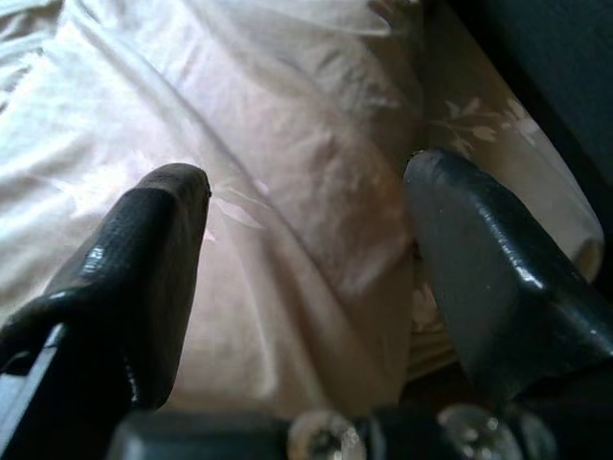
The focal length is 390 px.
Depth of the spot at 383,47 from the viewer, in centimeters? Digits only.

26.7

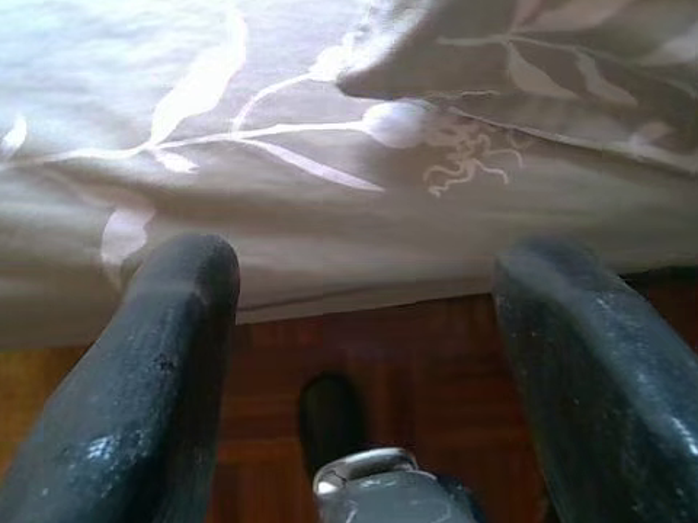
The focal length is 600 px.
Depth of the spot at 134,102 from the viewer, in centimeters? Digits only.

23.1

